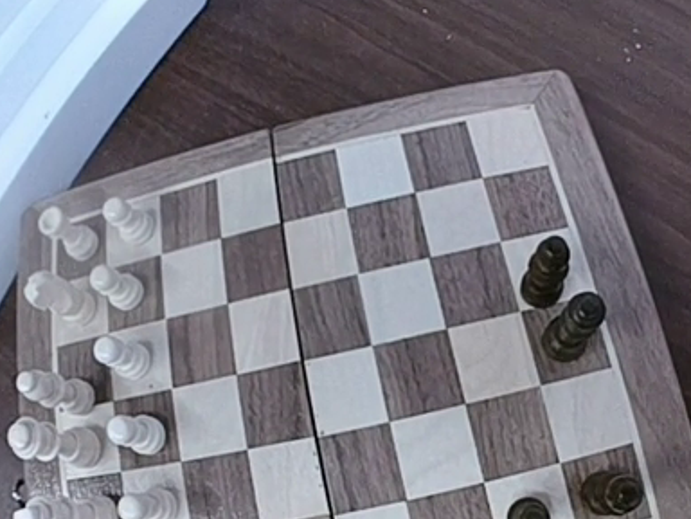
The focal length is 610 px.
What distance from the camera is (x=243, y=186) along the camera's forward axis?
0.899 feet

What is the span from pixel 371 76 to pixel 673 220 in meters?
0.171

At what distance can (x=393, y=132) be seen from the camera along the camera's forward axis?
27.2cm

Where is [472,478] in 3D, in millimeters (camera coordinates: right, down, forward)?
(46, 81, 212)

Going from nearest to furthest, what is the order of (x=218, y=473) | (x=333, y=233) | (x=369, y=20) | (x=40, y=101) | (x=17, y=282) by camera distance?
(x=218, y=473) → (x=333, y=233) → (x=17, y=282) → (x=369, y=20) → (x=40, y=101)

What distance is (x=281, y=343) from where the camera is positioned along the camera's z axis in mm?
244

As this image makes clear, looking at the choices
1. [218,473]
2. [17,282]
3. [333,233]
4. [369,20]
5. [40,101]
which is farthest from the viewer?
[40,101]

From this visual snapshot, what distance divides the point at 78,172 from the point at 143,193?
7.2 cm

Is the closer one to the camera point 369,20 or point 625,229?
point 625,229

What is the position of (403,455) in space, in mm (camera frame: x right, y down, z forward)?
(21, 73, 220)

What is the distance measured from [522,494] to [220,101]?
251 millimetres

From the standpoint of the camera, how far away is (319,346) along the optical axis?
0.241 meters

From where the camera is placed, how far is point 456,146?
26.4 cm

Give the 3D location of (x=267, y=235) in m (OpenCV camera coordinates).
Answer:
(-0.034, -0.011, 0.263)

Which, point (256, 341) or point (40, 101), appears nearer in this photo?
point (256, 341)

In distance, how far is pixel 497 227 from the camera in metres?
0.247

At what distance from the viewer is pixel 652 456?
202 millimetres

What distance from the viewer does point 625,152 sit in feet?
0.905

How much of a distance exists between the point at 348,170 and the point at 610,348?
0.134 meters

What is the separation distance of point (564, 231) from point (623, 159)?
0.068 metres

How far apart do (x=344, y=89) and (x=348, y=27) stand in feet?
0.147

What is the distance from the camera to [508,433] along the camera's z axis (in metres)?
0.216
